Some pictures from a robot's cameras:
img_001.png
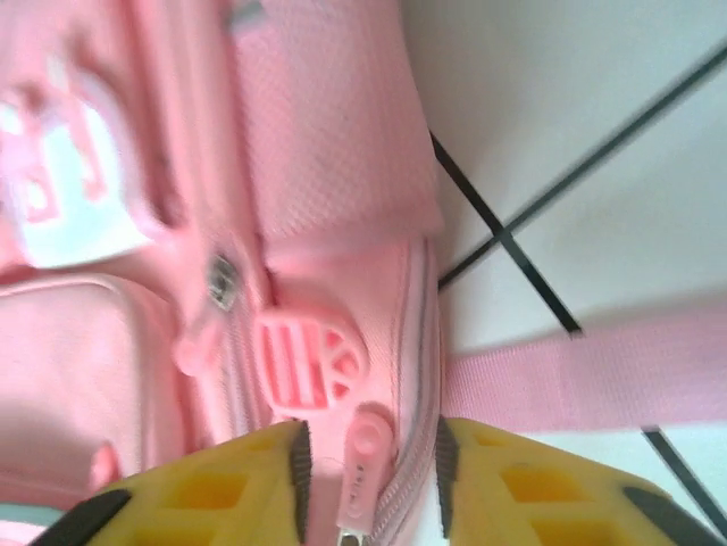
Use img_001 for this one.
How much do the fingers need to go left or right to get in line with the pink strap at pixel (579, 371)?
Right by 5.9 cm
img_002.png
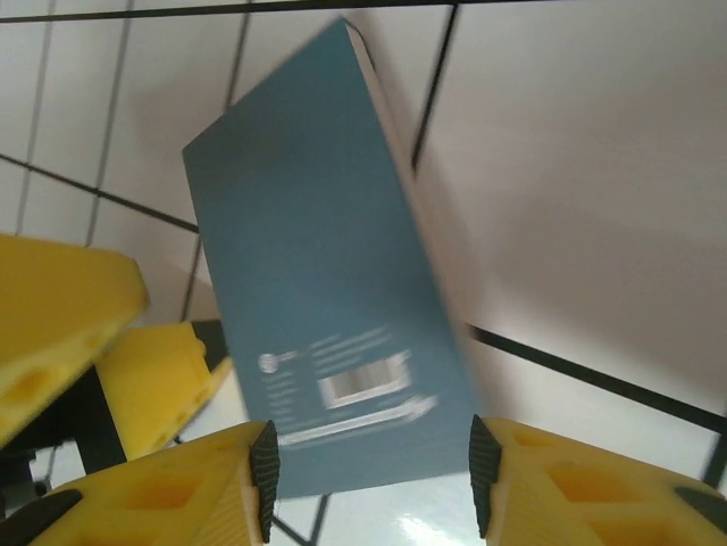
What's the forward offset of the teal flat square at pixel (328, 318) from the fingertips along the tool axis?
Roughly 5.9 cm
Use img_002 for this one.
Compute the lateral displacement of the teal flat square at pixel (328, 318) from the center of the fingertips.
Left by 1.4 cm
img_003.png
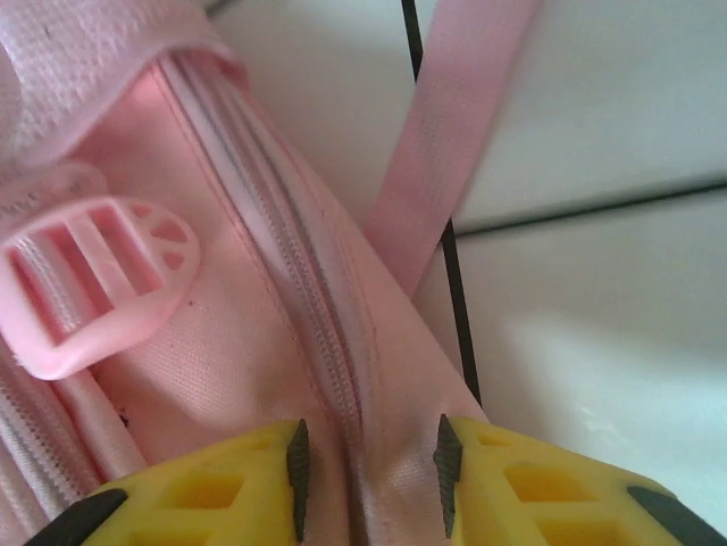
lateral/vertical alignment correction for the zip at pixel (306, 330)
Left by 1.5 cm / up by 1.6 cm
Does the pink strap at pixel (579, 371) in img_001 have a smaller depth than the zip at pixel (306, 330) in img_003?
No
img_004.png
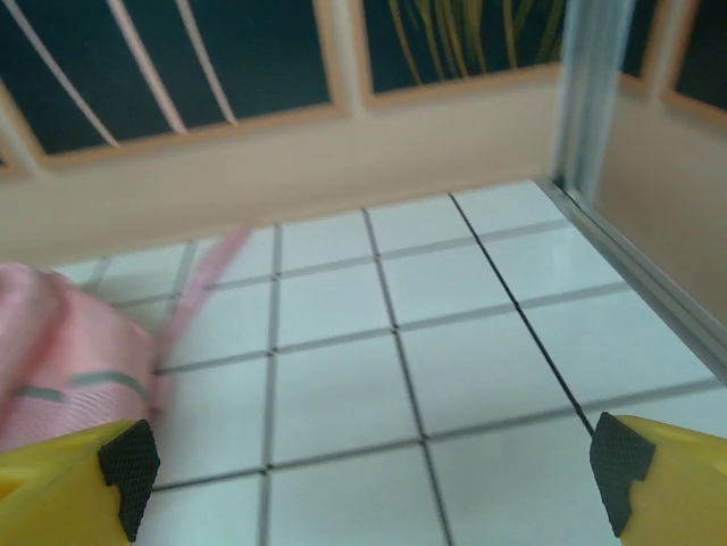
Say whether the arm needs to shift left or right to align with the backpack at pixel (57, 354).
Left
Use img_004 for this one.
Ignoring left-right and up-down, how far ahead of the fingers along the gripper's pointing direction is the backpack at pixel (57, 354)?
Roughly 17.1 cm
